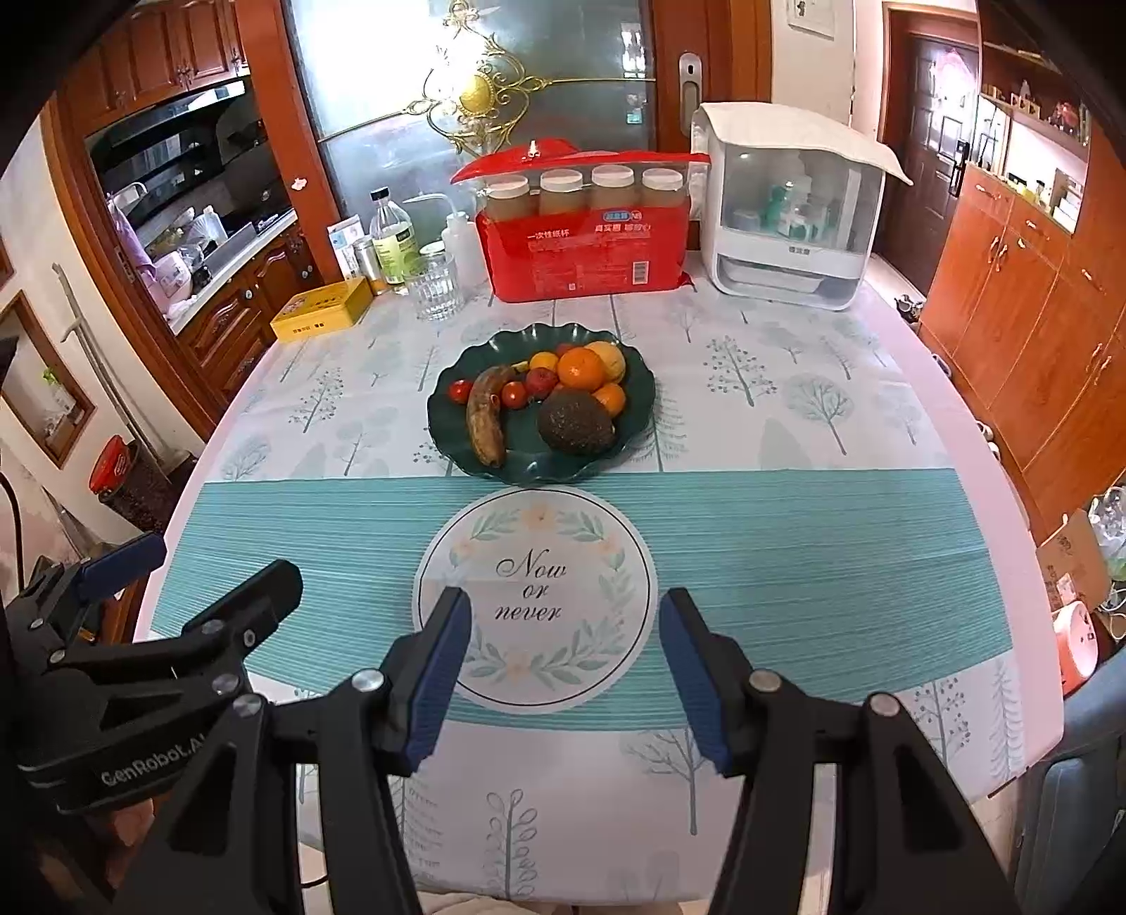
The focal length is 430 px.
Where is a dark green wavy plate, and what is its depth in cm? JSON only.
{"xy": [529, 465], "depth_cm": 40.9}
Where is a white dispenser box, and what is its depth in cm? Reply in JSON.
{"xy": [795, 186], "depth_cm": 42.0}
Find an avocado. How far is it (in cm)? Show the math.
Location: (576, 424)
Edge pixels: (539, 413), (614, 431)
Span in pixels = √((614 − 539)² + (431 − 413)²) = 77 px
Actual span ≈ 7.0 cm
Depth = focal length × actual span / span in pixels = 430 × 7.0 / 77 = 39.1 cm
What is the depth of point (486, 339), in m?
0.556
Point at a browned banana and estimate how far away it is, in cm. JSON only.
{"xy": [483, 411], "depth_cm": 41.7}
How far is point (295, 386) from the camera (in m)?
0.556
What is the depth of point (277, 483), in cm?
44.3
